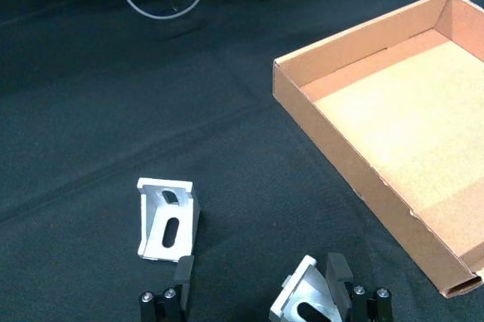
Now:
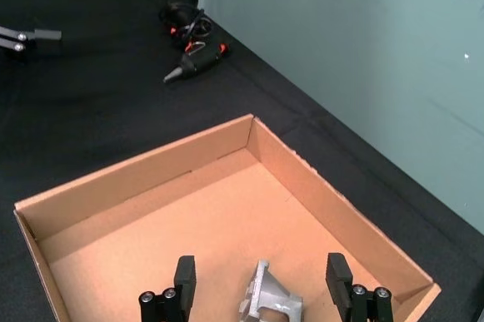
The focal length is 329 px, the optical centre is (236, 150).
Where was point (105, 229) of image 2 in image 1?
[327, 90]
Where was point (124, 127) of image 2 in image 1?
[316, 16]
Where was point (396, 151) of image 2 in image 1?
out of view
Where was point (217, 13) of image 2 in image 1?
out of view
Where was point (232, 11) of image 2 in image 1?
out of view
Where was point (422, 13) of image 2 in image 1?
out of view
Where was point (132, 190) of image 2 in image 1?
[344, 60]
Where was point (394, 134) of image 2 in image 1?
out of view
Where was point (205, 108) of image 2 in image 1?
out of view
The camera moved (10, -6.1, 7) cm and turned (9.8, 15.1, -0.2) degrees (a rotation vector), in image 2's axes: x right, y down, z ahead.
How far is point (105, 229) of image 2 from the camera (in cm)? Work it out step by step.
Same point in image 1: (327, 90)
Lens distortion: small
Without the rotation = (327, 90) rotated by (-9.8, -15.1, 0.2) degrees = (237, 148)
Parallax in x = 237 − 105 = 132 px
Pixels from centre = 237 − 236 = 1 px
Depth = (focal length × move right − pixels from centre × move ahead) ÷ parallax = (329 × 10 − 1 × 7) ÷ 132 = (3290 − 7) ÷ 132 = 3283 ÷ 132 = 24.9 cm
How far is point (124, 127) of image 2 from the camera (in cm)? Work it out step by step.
Same point in image 1: (316, 16)
Lens distortion: small
Without the rotation = (316, 16) rotated by (-9.8, -15.1, 0.2) degrees = (226, 81)
Parallax in x = 226 − 124 = 102 px
Pixels from centre = 226 − 236 = -10 px
Depth = (focal length × move right − pixels from centre × move ahead) ÷ parallax = (329 × 10 − (-10) × 7) ÷ 102 = (3290 − (-70)) ÷ 102 = 3360 ÷ 102 = 32.9 cm
